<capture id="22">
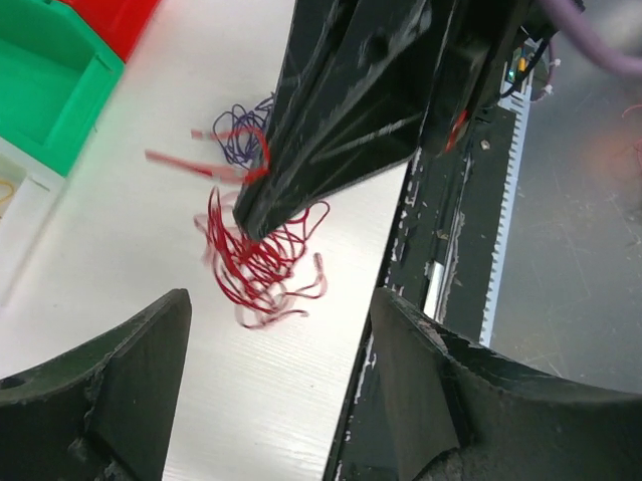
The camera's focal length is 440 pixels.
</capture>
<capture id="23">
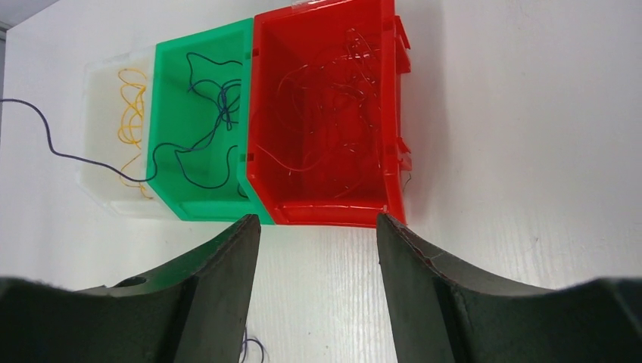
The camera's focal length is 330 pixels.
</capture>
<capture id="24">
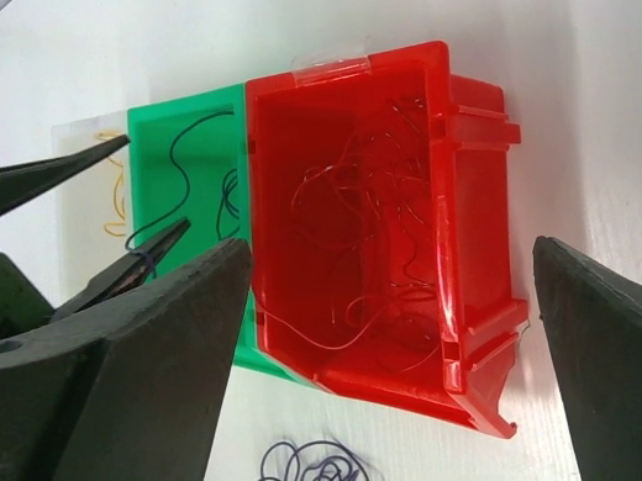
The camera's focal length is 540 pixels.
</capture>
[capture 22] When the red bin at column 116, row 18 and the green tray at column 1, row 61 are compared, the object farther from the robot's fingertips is the green tray.
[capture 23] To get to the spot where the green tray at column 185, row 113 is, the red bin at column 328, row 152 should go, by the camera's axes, 15.4 centimeters to the left, 4.6 centimeters up and 3.4 centimeters forward.
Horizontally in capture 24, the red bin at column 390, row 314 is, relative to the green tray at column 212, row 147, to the right.
